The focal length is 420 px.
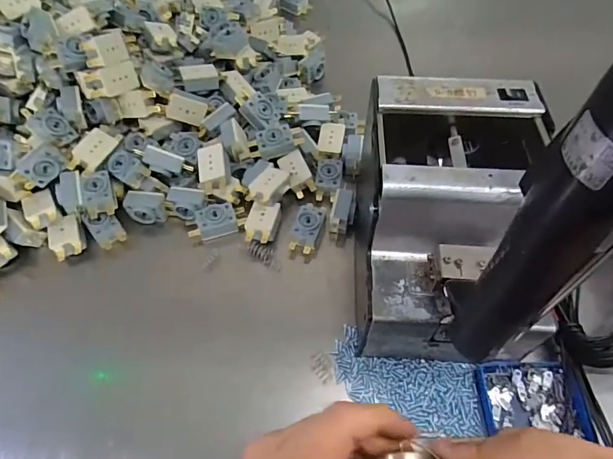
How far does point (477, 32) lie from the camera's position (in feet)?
1.985

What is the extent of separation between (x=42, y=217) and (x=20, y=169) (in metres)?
0.048

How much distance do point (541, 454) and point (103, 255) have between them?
1.270 feet

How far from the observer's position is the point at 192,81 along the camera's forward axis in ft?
1.457

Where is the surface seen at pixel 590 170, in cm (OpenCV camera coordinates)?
(8.7, -1.8, 12.8)

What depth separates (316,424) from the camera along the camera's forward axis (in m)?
0.191

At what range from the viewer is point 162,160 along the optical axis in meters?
0.412

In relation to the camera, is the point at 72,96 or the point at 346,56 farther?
the point at 346,56

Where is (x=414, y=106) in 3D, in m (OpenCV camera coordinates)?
(0.079, -0.090, 0.305)

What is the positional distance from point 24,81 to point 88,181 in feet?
0.455

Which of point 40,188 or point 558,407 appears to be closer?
point 558,407

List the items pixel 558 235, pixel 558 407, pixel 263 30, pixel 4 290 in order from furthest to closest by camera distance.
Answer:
pixel 263 30 > pixel 4 290 > pixel 558 407 > pixel 558 235

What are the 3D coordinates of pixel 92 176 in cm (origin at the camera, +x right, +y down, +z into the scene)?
(-20.7, -5.2, 40.3)

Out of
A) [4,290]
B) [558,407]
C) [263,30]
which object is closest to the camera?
[558,407]

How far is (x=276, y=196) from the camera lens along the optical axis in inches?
16.04

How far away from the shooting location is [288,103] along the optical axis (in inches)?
18.85

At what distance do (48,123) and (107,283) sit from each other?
0.167 metres

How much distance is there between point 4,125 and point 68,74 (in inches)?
3.28

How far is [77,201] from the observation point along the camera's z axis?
15.85 inches

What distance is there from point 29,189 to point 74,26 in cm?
16.9

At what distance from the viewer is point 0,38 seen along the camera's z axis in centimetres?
40.3

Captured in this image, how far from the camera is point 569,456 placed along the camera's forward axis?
6.59 inches

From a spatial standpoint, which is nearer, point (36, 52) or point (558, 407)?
point (558, 407)
